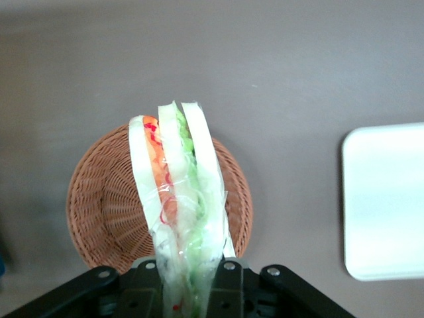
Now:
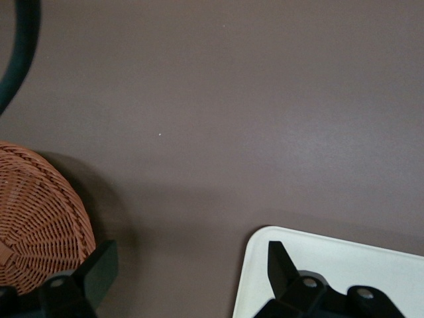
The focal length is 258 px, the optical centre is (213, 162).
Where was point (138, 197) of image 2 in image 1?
[250, 137]
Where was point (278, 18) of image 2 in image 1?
out of view
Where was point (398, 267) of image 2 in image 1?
out of view
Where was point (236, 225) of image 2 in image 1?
[329, 137]
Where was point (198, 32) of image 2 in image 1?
out of view
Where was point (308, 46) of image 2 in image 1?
out of view
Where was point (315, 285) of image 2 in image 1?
on the gripper
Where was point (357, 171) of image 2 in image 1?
[411, 71]
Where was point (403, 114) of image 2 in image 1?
out of view
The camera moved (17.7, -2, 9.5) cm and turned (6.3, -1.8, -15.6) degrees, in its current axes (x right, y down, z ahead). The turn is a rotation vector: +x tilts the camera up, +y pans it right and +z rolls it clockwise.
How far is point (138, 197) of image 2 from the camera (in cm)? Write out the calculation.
Same point in image 1: (250, 137)
Lens distortion: small
Corrected for the turn = (250, 137) rotated by (-6.3, 1.8, 15.6) degrees = (260, 177)
Disparity in x = 260 - 138 = 122 px
Pixels from centre = 260 - 213 = 47 px
Depth = (focal length * move right - pixels from centre * move ahead) / disparity = (258 * 17.7 - 47 * 9.5) / 122 = (4566.6 - 446.5) / 122 = 4120.1 / 122 = 33.8 cm
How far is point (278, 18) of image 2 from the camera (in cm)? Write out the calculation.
Same point in image 1: out of view, so can't triangulate
Depth: about 32.9 cm
